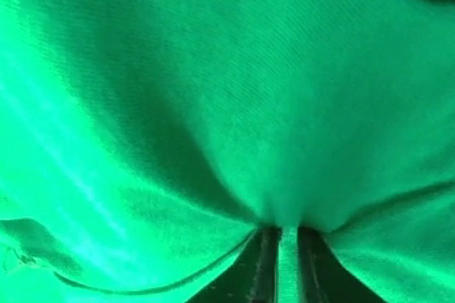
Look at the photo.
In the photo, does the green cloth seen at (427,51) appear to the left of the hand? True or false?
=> False.
